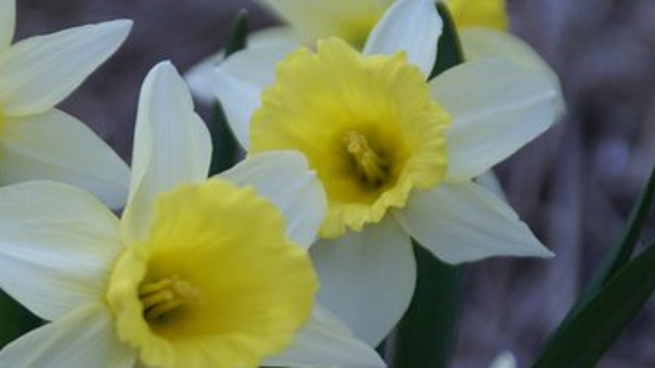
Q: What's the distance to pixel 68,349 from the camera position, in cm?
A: It's about 45.3 centimeters away.
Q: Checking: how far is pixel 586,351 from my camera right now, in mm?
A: Its depth is about 501 millimeters.
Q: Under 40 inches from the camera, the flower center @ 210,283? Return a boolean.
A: True
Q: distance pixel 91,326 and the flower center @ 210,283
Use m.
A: My estimate is 0.027 meters.
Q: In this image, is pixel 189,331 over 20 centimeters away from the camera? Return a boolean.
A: True
